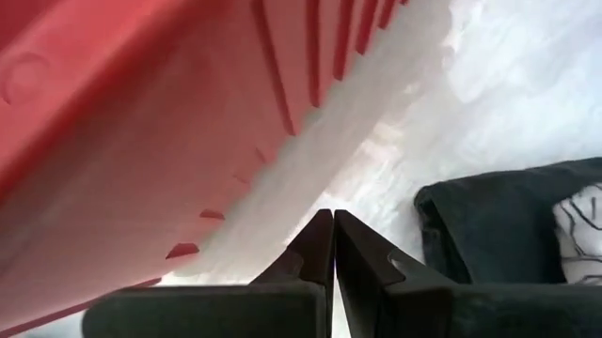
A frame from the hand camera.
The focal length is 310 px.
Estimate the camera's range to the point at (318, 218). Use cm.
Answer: 9.7
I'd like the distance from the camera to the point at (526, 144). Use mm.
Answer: 263
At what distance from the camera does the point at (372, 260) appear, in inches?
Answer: 2.7
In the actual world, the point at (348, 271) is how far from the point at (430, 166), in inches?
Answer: 8.3
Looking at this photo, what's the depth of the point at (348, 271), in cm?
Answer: 8.0
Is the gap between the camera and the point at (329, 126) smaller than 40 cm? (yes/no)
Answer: yes
